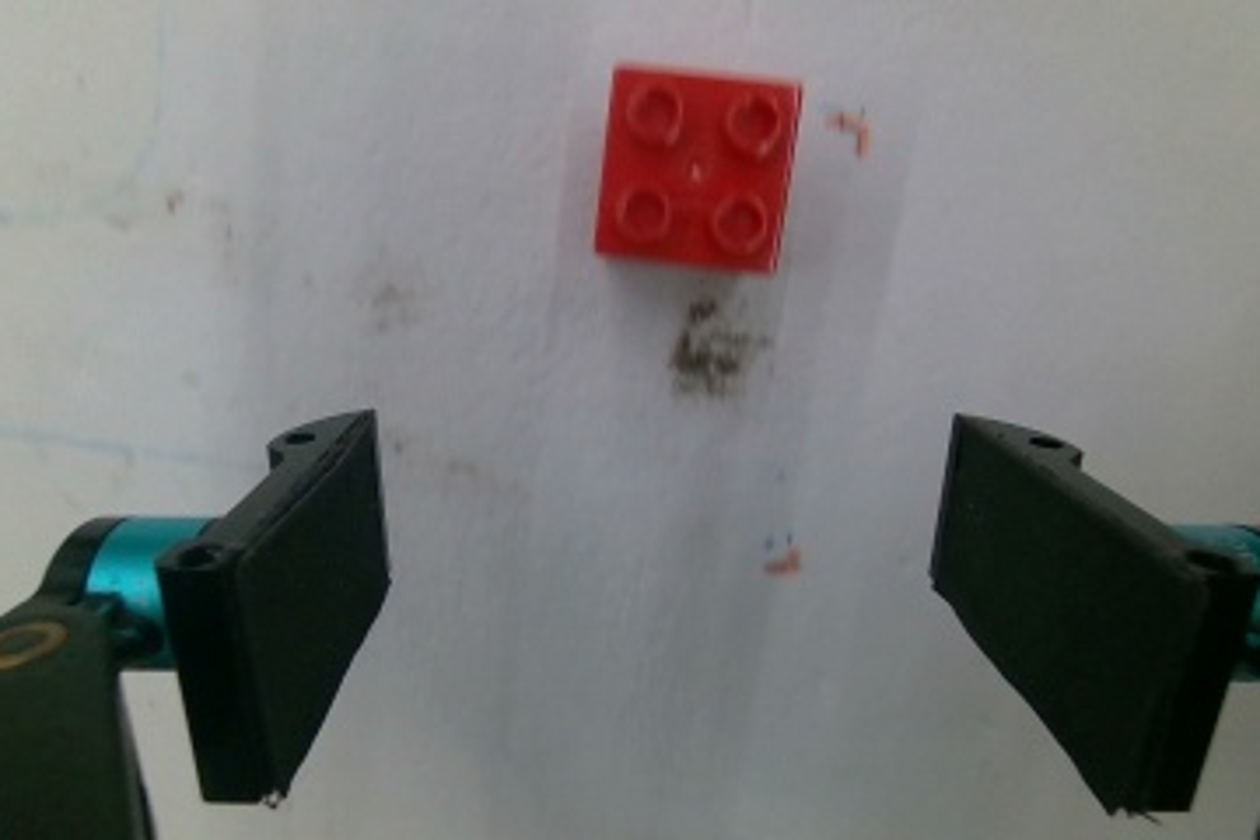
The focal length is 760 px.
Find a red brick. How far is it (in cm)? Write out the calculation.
Location: (705, 166)
Edges: (602, 159), (790, 180)
Span in the image = √((790 − 602)² + (180 − 159)²) = 189 px
True span ≈ 3.7 cm
Depth = focal length × true span / span in the image = 760 × 3.7 / 189 = 14.9 cm
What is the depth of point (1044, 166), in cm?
16.5
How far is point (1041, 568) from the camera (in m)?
0.085
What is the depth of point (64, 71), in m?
0.175
